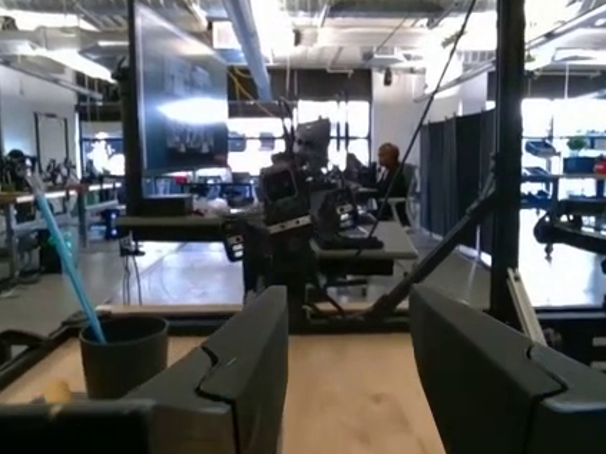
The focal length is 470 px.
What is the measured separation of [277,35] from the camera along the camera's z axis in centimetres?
520.0

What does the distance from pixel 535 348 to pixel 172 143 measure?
1.322 m

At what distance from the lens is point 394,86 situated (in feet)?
17.900

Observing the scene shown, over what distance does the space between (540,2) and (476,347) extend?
15.324 feet

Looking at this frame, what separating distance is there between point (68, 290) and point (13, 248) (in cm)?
87.6

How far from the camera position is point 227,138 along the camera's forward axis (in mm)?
1790

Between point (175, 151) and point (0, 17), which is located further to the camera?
point (0, 17)

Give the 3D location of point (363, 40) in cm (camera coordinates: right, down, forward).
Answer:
(68.8, -213.5, 527.4)

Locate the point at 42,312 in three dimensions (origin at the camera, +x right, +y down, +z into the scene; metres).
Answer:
(-2.040, 0.672, 3.617)

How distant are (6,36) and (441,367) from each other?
6.018 metres

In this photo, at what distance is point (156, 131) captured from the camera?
3.971ft

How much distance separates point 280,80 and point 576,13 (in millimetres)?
3114

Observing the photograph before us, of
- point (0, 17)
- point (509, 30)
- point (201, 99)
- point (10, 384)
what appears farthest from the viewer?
point (0, 17)

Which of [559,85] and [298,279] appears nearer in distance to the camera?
[298,279]

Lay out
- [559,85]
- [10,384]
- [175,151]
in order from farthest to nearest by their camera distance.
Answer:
[559,85] > [175,151] > [10,384]

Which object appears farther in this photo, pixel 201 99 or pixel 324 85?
pixel 324 85

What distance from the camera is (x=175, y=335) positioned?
765 millimetres

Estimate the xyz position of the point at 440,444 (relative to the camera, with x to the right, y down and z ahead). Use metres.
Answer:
(0.137, 0.218, 0.465)

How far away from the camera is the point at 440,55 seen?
5335 mm

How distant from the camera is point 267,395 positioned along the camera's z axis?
7.9 cm

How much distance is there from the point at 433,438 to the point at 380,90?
17.600 ft

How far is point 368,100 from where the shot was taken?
5482 mm

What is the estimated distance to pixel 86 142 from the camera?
5412mm
